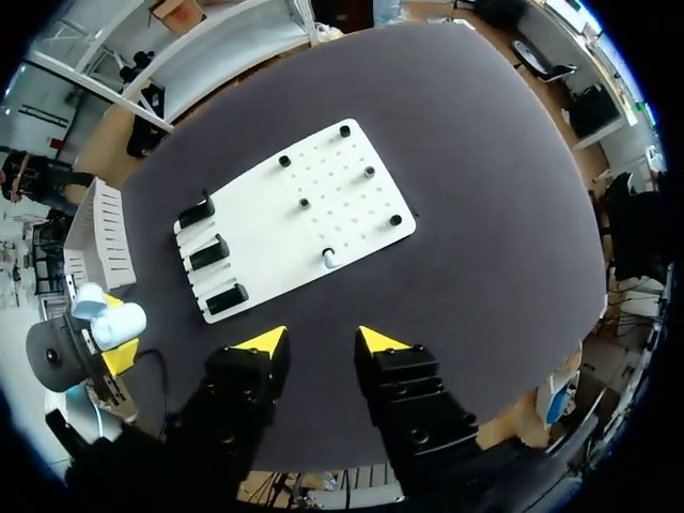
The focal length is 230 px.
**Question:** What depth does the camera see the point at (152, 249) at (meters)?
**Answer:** 0.301 m

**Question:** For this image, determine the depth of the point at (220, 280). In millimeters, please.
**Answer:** 269 mm

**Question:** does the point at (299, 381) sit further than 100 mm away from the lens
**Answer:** yes

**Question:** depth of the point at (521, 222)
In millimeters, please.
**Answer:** 215 mm

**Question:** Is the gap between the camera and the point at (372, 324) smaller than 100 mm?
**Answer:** no

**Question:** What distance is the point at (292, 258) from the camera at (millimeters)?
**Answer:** 253 mm

